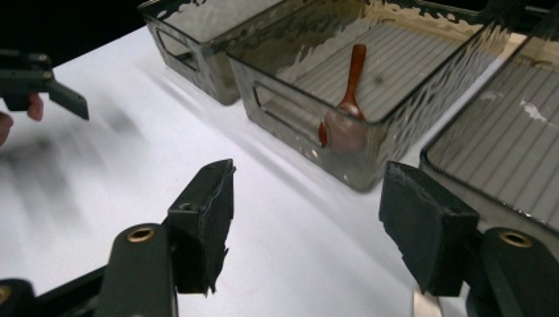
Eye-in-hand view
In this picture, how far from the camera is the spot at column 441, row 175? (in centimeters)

Depth: 14.1 centimeters.

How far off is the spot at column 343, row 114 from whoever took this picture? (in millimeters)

I'd estimate 177 millimeters.

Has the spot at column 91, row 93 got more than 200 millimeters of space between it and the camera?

Yes.

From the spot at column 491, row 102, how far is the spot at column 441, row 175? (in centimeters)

About 12.4 centimeters.

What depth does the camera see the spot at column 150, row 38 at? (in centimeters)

Approximately 46.2 centimeters.

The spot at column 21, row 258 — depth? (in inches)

9.4 inches or so.

